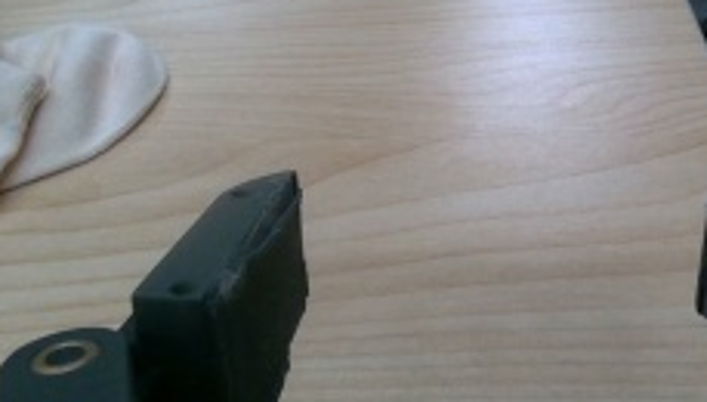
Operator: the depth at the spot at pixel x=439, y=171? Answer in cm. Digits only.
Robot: 19.1
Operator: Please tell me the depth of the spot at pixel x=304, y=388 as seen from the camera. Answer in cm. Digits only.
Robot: 15.0
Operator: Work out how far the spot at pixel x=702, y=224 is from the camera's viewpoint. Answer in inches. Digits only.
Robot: 6.4
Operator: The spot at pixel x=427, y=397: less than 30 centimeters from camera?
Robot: yes
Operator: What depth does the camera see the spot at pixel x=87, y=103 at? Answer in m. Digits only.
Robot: 0.239
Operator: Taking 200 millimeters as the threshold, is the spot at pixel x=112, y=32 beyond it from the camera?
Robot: yes
